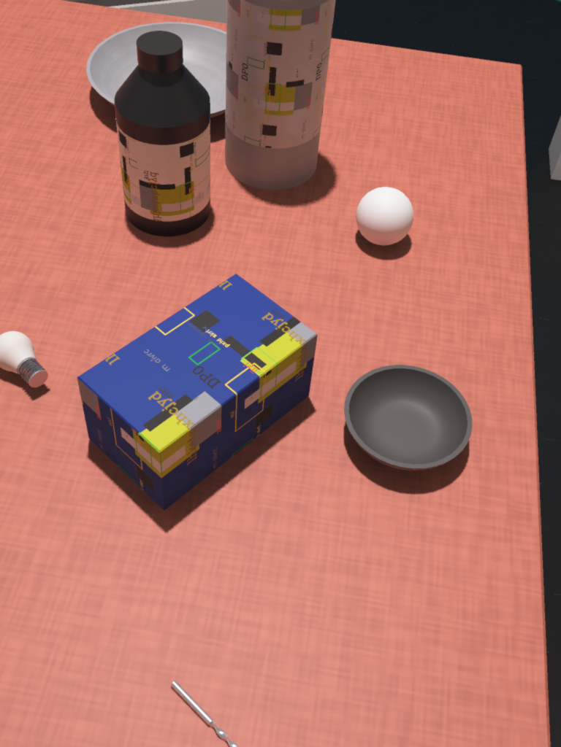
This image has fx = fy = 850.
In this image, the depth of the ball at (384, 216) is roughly 24.3 inches.
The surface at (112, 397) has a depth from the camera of 18.4 inches.
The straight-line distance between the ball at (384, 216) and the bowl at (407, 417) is 6.3 inches.
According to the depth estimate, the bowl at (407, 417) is 21.3 inches from the camera.
